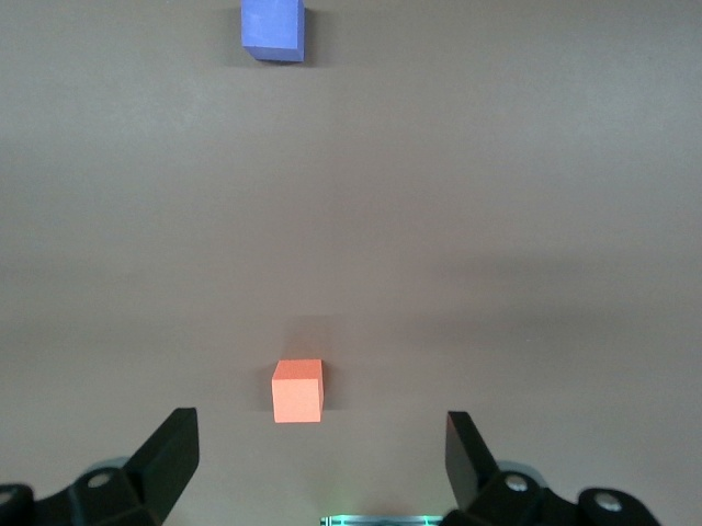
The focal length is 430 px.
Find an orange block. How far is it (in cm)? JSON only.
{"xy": [297, 390], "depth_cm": 54.9}
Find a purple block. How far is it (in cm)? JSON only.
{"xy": [272, 29], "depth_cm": 44.4}
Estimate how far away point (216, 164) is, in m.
0.536
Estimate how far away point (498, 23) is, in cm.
50.1
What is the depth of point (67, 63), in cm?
50.5
